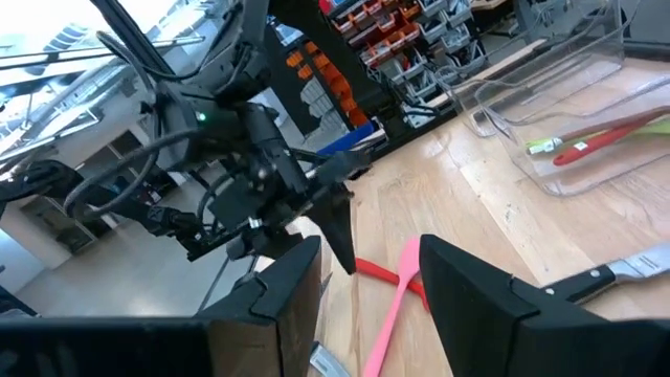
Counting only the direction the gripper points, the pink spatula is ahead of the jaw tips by 25 centimeters.
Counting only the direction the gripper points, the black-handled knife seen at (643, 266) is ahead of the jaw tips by 12 centimeters.
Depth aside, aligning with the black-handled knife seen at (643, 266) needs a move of 22 centimeters right and 9 centimeters down.
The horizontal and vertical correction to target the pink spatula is 7 centimeters right and 17 centimeters down.
